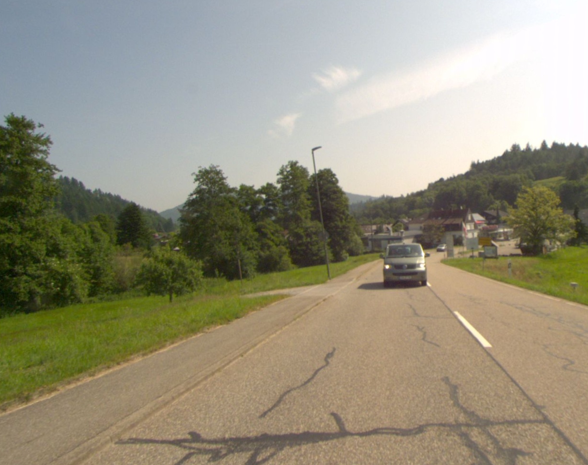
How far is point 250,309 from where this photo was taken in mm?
12426

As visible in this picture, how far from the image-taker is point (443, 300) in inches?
540

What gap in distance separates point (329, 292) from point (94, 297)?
42.3m

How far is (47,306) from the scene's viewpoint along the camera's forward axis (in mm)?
49088

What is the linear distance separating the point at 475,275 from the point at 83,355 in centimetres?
2359

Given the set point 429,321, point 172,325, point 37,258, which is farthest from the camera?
point 37,258

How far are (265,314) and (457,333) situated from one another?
19.0ft

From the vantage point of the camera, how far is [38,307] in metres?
49.2

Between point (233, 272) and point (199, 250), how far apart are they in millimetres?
5875

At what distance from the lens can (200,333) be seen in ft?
31.2

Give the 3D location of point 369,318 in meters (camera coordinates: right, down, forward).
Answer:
(2.00, 2.16, 10.76)

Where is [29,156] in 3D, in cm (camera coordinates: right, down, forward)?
(-2354, -688, 4889)

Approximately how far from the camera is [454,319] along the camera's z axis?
987cm

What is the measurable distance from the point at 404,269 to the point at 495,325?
8.83 m

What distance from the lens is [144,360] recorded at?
7.40 m

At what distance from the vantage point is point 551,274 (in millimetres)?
39563

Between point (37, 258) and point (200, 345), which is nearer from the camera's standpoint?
point (200, 345)

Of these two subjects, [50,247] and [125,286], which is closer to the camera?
[50,247]

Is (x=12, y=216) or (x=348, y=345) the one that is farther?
(x=12, y=216)

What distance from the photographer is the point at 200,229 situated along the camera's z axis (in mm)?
68990

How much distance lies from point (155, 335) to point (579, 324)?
29.8ft

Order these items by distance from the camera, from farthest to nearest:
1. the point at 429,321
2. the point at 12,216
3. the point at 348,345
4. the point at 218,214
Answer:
the point at 218,214 → the point at 12,216 → the point at 429,321 → the point at 348,345

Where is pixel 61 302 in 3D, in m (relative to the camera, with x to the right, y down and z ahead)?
(-21.77, 7.07, 49.82)
